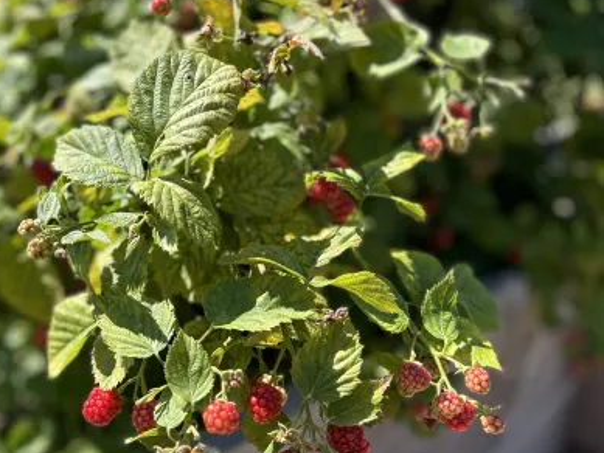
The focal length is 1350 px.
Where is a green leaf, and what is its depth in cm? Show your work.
Pixel: (182, 103)
Edge pixels: (134, 135), (233, 67)
Apparent size = sqrt((233 - 134)**2 + (135 - 67)**2) = 120 px
Physical size ~ 4.8 cm
Depth = focal length * physical size / apparent size = 1350 * 4.8 / 120 = 54.0 cm
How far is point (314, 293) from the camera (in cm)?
52.3
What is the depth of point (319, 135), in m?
0.624
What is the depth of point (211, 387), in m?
0.505
